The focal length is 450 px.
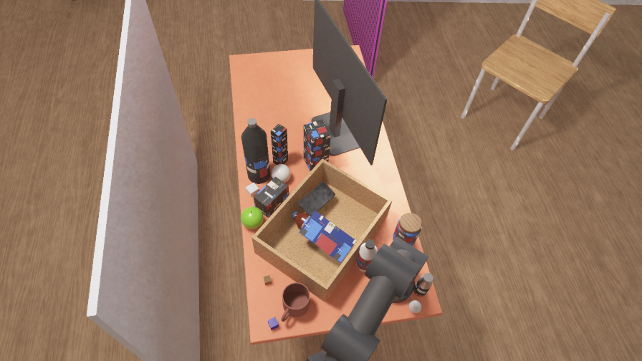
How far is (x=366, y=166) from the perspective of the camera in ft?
5.930

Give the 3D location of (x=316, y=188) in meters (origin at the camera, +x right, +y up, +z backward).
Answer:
(-0.017, -0.030, -1.651)

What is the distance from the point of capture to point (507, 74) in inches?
103.96

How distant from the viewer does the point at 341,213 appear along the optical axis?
1679 millimetres

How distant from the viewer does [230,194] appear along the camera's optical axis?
8.708 feet

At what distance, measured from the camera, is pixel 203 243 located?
2.472 m

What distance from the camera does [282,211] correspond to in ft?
5.158

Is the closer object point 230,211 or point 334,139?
point 334,139

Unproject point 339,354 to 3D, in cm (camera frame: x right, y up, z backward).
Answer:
(4.6, -41.7, -109.1)

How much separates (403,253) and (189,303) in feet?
3.863

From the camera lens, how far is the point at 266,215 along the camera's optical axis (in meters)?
1.654

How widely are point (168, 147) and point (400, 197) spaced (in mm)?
1021

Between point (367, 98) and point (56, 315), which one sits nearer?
point (367, 98)

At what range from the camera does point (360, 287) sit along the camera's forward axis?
5.008ft

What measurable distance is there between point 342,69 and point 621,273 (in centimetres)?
198.1

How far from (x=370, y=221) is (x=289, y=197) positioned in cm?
32.1

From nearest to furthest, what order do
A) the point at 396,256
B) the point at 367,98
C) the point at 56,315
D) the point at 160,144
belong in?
the point at 396,256, the point at 367,98, the point at 160,144, the point at 56,315
